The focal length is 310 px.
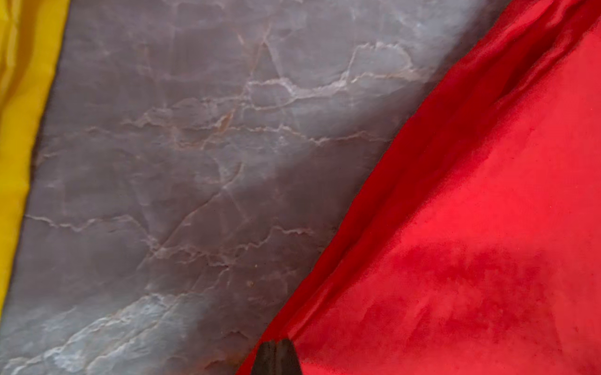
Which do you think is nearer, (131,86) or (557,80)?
(131,86)

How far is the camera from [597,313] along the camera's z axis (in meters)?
0.144

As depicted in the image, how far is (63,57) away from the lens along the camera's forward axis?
4.34 inches

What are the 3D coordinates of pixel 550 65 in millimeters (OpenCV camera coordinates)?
(109, -50, 146)

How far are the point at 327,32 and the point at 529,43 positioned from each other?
9.4 centimetres

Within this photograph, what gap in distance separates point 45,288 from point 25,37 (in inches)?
3.31

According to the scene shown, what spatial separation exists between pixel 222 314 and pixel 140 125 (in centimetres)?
7.8

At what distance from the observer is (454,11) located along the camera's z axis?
156 millimetres

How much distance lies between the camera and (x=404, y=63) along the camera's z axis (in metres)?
0.149

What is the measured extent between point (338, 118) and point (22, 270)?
0.441 feet

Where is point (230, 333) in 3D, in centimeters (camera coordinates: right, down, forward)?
(-2.9, 5.5, 12.8)

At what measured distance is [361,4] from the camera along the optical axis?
0.144 meters

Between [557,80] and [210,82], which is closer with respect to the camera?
[210,82]

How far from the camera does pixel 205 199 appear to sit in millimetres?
125

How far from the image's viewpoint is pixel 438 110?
0.145 metres

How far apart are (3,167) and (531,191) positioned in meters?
0.205

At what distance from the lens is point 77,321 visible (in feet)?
0.368

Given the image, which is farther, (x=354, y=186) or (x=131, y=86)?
(x=354, y=186)

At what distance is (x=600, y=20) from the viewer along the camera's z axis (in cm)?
15.4

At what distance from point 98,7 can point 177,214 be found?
0.080 metres

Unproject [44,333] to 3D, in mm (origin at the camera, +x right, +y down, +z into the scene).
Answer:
(-94, 50, 109)
